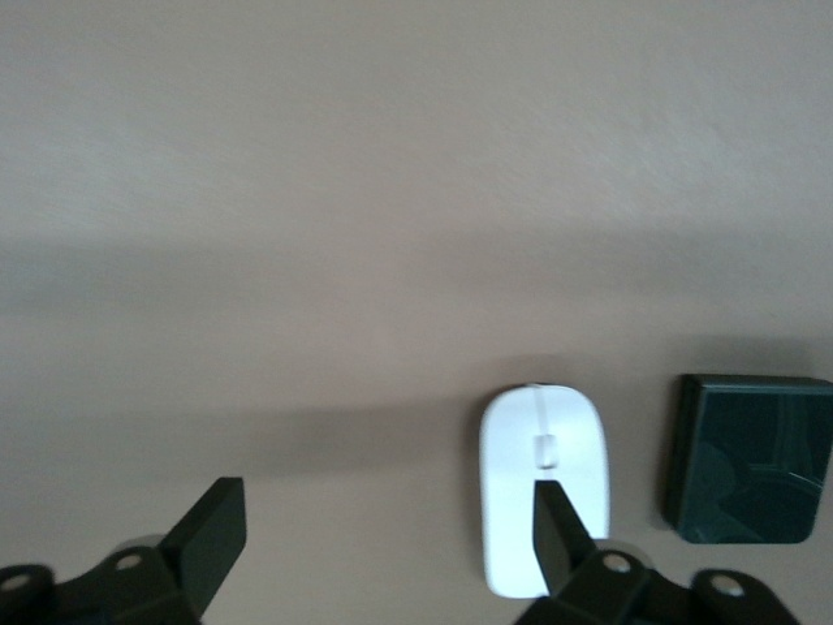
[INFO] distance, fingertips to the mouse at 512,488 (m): 0.08
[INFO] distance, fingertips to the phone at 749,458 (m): 0.18
